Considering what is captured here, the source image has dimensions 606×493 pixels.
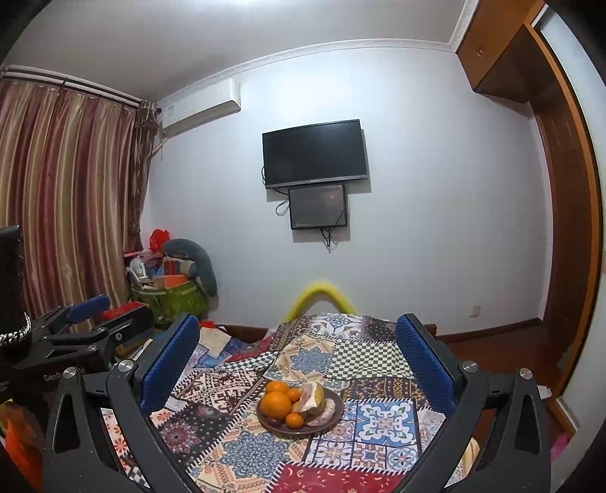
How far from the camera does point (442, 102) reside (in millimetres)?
1261

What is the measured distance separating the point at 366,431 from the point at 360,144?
1.565m

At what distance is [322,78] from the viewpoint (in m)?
1.479

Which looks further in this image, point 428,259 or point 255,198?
point 255,198

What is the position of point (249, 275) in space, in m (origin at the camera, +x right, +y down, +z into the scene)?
(-0.366, 0.189, 1.834)

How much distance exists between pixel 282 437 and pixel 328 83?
80.11 inches

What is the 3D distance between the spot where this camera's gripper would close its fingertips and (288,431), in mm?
382

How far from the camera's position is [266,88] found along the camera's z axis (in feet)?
5.264

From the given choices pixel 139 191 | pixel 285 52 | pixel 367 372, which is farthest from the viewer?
pixel 139 191

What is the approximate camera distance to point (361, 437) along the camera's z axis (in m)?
0.333

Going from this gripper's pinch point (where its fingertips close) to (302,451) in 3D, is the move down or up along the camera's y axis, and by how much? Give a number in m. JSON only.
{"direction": "down", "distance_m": 0.331}

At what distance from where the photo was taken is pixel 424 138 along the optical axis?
4.466ft

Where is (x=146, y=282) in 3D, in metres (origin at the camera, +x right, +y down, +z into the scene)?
(-1.221, 0.251, 1.630)

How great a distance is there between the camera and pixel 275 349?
0.784m

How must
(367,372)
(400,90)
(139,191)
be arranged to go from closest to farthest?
(367,372), (400,90), (139,191)

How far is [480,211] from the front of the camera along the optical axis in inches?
51.79

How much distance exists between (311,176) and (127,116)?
2.012m

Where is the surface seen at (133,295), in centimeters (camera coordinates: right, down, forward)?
(-138.6, 37.2, 163.4)

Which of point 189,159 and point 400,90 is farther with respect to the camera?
point 189,159

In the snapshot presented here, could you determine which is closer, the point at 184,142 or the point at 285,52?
the point at 285,52

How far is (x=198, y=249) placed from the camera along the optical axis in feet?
5.872

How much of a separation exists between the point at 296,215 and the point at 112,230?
5.101 ft

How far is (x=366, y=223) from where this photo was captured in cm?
156.3

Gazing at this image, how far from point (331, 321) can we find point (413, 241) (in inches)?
38.87

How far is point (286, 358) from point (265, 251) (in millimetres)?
1163

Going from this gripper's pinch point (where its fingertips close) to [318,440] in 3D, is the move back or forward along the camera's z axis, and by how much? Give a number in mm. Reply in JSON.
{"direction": "forward", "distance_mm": 211}

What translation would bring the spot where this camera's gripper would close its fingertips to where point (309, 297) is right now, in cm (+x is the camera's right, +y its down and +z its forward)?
(9.8, 30.5, 158.5)
